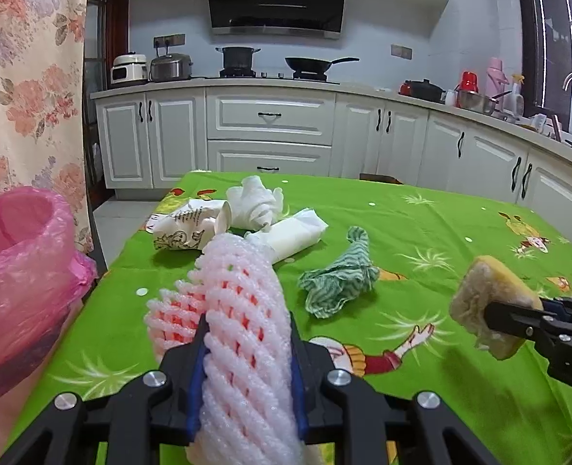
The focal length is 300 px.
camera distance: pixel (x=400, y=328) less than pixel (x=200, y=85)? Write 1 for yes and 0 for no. 1
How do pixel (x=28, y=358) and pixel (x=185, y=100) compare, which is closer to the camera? pixel (x=28, y=358)
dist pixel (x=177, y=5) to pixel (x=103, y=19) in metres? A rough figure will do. 0.6m
